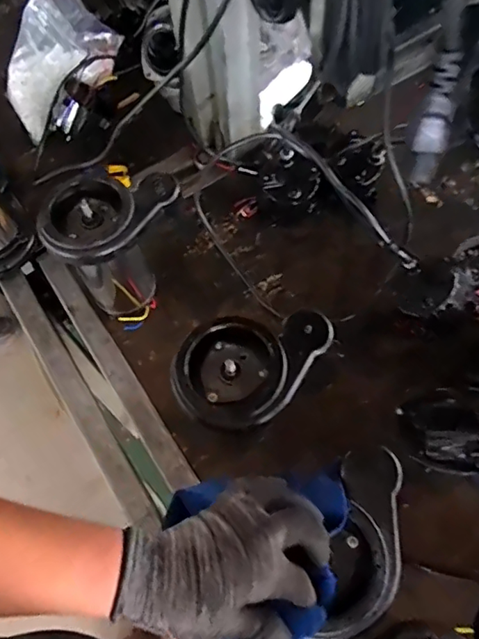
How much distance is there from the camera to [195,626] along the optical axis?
374 mm

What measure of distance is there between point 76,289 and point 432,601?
0.623m

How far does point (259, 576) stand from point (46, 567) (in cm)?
15.6

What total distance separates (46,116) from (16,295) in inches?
12.52

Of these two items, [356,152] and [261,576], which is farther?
[356,152]

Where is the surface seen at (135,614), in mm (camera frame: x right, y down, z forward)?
(-75, 213, 374)

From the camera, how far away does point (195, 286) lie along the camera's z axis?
78.5 cm

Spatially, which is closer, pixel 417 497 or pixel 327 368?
pixel 417 497

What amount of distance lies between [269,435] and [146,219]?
1.011ft

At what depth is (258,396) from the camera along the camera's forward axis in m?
0.518

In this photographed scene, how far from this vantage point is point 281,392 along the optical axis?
513 millimetres

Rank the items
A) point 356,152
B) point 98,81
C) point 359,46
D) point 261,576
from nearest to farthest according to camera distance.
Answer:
1. point 261,576
2. point 359,46
3. point 356,152
4. point 98,81

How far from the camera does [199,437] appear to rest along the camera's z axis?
26.57 inches

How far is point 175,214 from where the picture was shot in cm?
82.9

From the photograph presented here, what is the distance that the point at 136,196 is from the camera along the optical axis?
24.74 inches

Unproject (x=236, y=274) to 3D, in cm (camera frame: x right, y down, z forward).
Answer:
(-0.4, -6.8, 79.4)

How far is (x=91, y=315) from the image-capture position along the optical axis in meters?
0.767

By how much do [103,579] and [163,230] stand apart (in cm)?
53.9

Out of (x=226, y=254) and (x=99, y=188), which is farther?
(x=226, y=254)

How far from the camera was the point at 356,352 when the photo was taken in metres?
0.715

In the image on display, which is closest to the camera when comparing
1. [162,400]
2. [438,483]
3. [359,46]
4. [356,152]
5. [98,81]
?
[359,46]

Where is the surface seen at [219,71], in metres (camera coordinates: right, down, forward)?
(-0.027, -0.333, 0.713)

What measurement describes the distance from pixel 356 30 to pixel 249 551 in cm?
40.9
